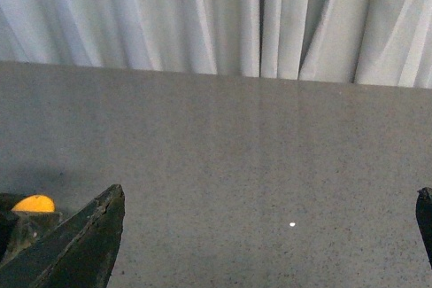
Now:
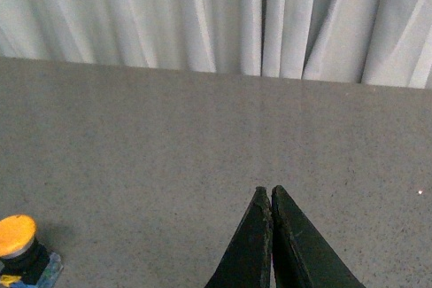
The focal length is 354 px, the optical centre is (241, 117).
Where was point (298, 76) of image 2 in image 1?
[295, 77]
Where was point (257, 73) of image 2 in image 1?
[256, 75]
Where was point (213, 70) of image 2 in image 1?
[215, 72]
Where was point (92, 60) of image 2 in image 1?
[100, 64]
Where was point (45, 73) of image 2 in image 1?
[56, 76]
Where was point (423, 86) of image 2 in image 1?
[411, 85]
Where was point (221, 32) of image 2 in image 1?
[222, 35]
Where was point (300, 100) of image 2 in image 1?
[296, 98]
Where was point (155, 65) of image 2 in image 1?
[160, 68]
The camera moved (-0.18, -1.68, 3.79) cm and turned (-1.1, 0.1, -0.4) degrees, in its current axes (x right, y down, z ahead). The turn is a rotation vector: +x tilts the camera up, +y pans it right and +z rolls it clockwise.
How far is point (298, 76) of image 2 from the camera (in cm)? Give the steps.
Same point in image 1: (295, 77)
Lens distortion: small
Without the rotation = (295, 77) rotated by (1.1, -0.1, 0.4) degrees = (295, 70)
Shift in y = 70 - 76 = -6 px, too small to triangulate
Estimated depth ≈ 63.1 cm
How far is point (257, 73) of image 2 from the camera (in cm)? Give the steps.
Same point in image 1: (256, 75)
Lens distortion: small
Without the rotation = (256, 75) rotated by (1.1, -0.1, 0.4) degrees = (256, 68)
Shift in y = 68 - 73 = -5 px, too small to triangulate
Estimated depth ≈ 65.4 cm
